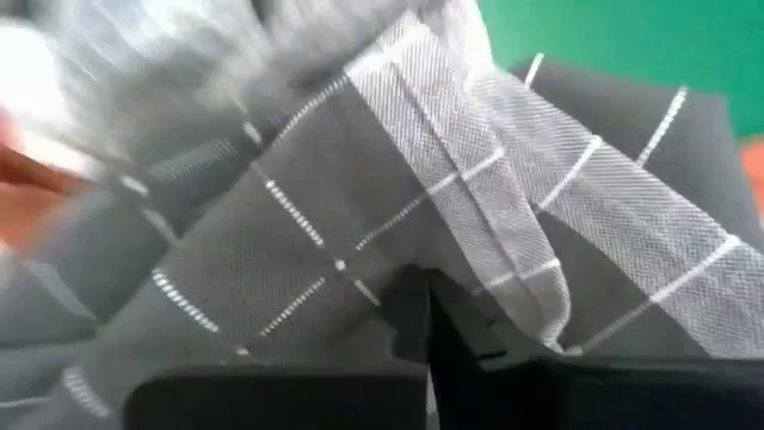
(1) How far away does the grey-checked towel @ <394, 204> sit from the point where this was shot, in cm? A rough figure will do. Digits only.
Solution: 9
